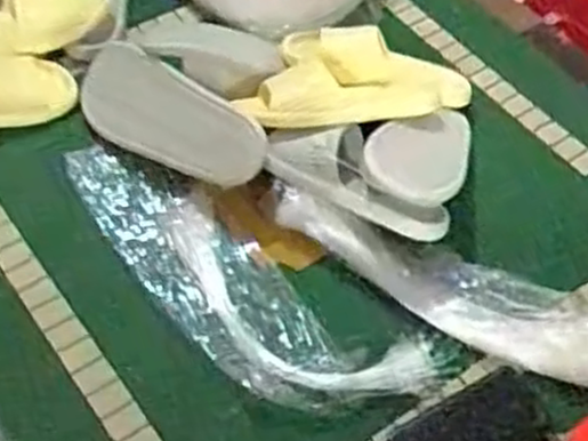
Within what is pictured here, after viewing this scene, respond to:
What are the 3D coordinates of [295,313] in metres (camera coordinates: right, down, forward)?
(0.001, 0.099, 0.974)

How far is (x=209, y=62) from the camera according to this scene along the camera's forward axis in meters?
1.067

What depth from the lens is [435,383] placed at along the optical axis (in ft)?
3.069

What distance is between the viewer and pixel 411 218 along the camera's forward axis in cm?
100.6

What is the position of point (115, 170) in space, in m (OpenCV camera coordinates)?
(-0.206, -0.058, 1.055)

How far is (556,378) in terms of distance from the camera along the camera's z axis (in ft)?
3.169

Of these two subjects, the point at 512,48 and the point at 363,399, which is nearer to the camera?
the point at 363,399

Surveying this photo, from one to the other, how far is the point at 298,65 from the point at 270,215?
178 mm

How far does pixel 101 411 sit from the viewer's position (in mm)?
911

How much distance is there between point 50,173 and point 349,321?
0.384 metres

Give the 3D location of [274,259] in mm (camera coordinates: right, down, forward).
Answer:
(-22, 44, 1024)

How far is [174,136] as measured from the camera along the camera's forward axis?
3.496ft

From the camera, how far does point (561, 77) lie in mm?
1235

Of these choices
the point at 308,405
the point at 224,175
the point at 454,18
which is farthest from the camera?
the point at 454,18

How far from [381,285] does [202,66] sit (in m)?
0.327

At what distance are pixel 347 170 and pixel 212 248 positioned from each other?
6.68 inches

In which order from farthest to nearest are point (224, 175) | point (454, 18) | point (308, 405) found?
point (454, 18), point (224, 175), point (308, 405)

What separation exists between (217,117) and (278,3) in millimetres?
268

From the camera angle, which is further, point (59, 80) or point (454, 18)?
point (454, 18)

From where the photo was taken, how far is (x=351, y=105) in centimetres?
105.8

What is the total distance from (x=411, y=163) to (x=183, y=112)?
272mm

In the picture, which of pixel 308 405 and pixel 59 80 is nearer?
pixel 308 405

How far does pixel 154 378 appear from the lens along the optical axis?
92.6 centimetres
